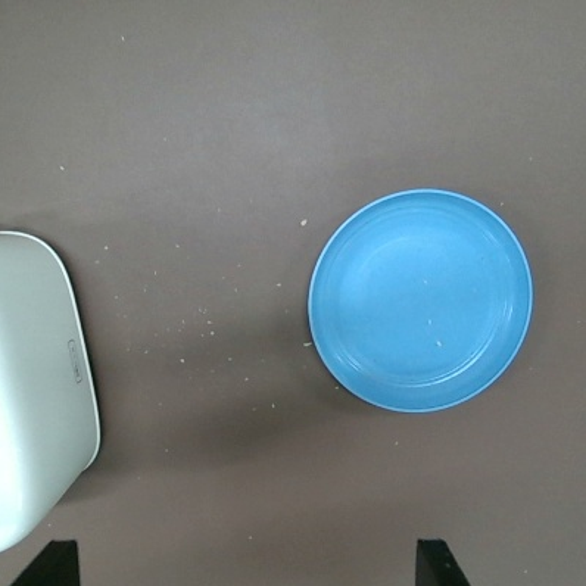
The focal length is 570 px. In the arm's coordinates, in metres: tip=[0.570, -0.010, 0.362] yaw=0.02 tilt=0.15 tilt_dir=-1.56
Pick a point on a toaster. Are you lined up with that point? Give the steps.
Toaster: pixel (18, 346)
Where the gripper would land: (274, 309)
Offset right in the image ≈ -0.175 m
Offset up in the image ≈ 0.004 m
Image right, in the arm's axes = (cos(yaw), sin(yaw)) = (cos(0.02), sin(0.02)) = (1.000, 0.020)
Image up, in the arm's axes = (-sin(yaw), cos(yaw)) = (-0.020, 1.000)
Move = offset right × image right + offset up × image up = -0.175 × (1.000, 0.020) + 0.004 × (-0.020, 1.000) = (-0.175, 0.001) m
New position = tip + move = (0.570, -0.010) + (-0.175, 0.001) = (0.395, -0.009) m
Distance to move = √((-0.175)² + 0.001²) = 0.175 m
Lined up (within 0.02 m)? 0.175 ≥ 0.02, so no
